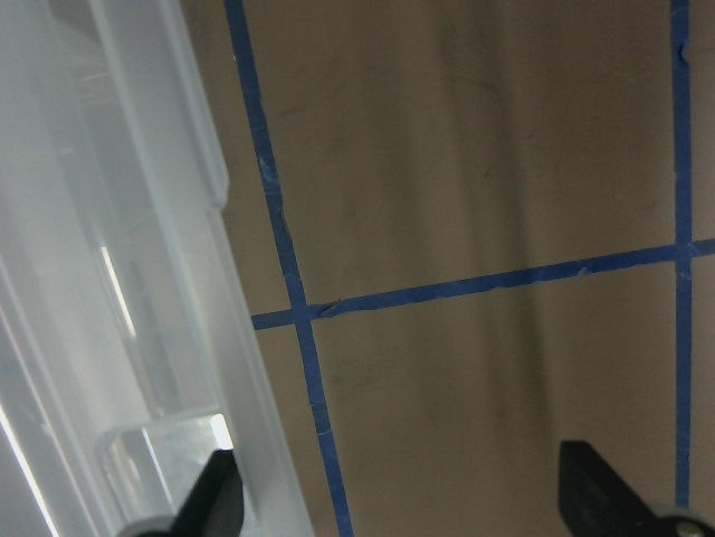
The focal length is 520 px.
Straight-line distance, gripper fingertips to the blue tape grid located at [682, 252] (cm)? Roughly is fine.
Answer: 25 cm
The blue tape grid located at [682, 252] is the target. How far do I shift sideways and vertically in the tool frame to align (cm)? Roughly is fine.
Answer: right by 18 cm / up by 5 cm
